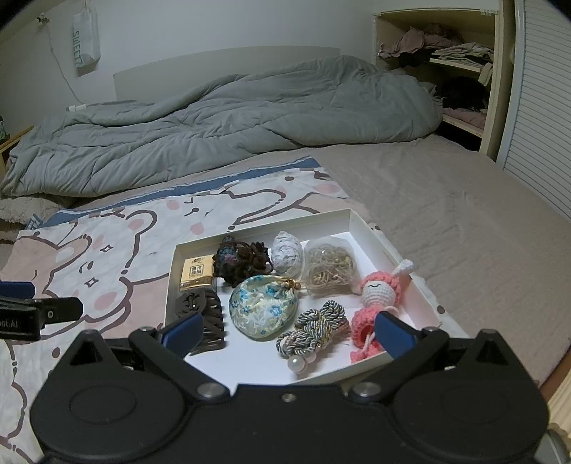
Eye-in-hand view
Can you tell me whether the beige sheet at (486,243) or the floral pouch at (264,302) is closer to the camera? Depth-wise, of the beige sheet at (486,243) and the floral pouch at (264,302), the nearer is the floral pouch.
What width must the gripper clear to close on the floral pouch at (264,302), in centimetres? The real width of the floral pouch at (264,302) is roughly 8.9cm.
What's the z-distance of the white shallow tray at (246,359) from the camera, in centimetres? In camera coordinates, the white shallow tray at (246,359) has a depth of 30.1cm.
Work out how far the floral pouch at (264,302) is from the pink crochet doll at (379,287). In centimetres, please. The floral pouch at (264,302) and the pink crochet doll at (379,287) sit about 14.5cm from each other.
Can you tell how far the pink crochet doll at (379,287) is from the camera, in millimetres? Measured from the camera, the pink crochet doll at (379,287) is 311mm away.
